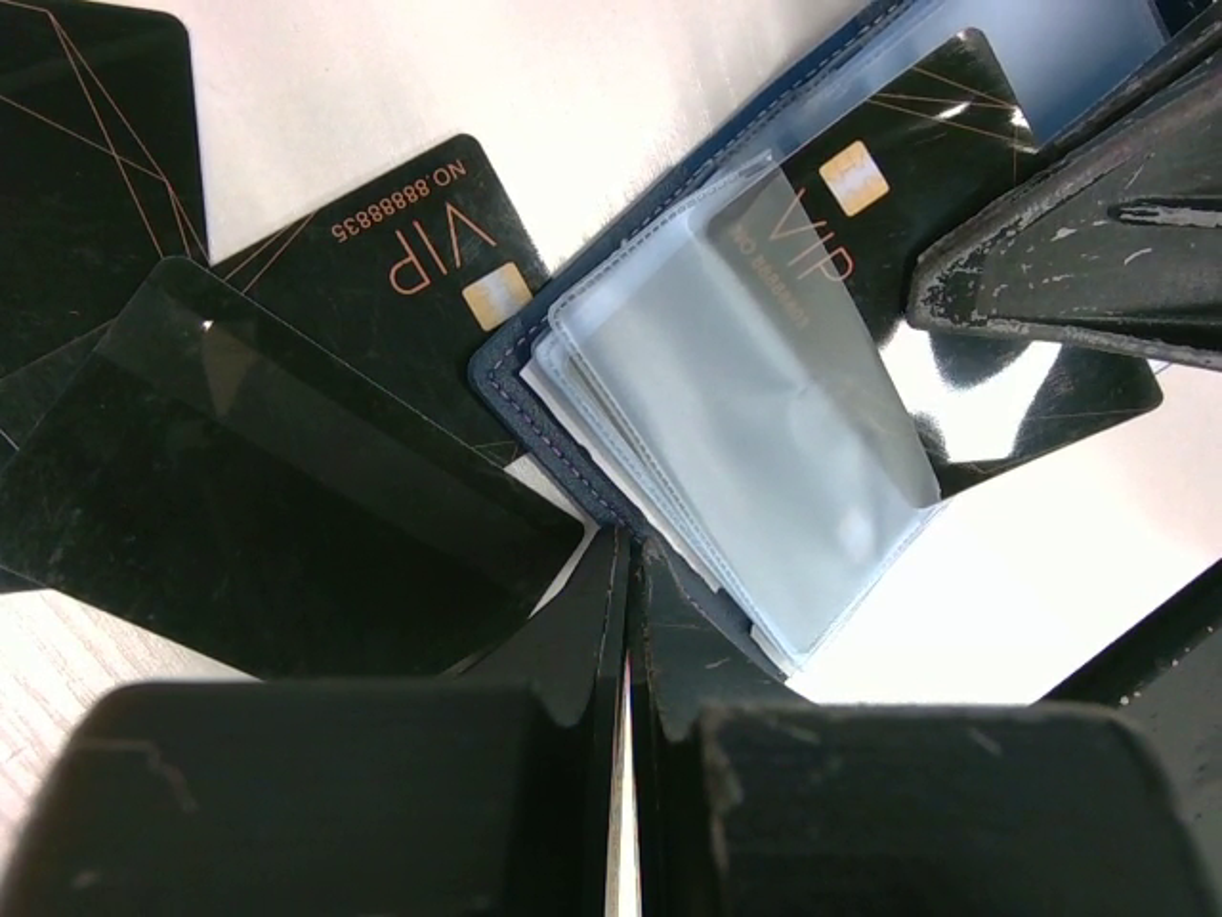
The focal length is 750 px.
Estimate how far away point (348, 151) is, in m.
0.118
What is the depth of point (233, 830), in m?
0.030
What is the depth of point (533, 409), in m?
0.135
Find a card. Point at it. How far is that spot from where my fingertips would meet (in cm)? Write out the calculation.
Where the fingertips would meet: at (625, 556), depth ≈ 14.9 cm
Card: at (401, 276), depth ≈ 12.5 cm
Ahead = object depth − fingertip depth = 12.5 − 14.9 = -2.4 cm
Right of the fingertips ≈ -3.8 cm
Down from the fingertips ≈ -5.0 cm
Total distance = √(ahead² + right² + down²) = √((-2.4)² + (-3.8)² + (-5.0)²) = 6.7 cm
